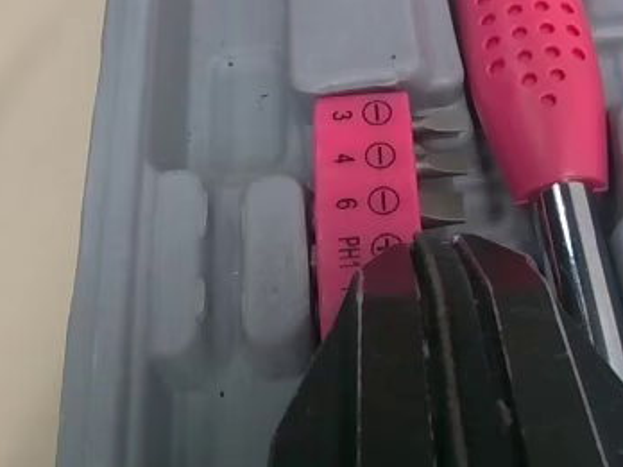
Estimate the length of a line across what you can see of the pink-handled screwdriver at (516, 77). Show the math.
True size ~ 2.0 cm
Edges: (469, 88), (597, 60)
Size in pixels = sqrt((597 - 469)**2 + (88 - 60)**2) = 131 px
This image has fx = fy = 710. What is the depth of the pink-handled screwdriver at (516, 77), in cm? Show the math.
Depth = focal length * true size / size in pixels = 710 * 2.0 / 131 = 10.8 cm
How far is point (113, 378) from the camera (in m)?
0.10
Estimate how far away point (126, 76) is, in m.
0.12
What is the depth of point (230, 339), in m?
0.10
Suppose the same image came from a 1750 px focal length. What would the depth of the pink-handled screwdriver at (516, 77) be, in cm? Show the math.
Depth = focal length * true size / size in pixels = 1750 * 2.0 / 131 = 26.7 cm
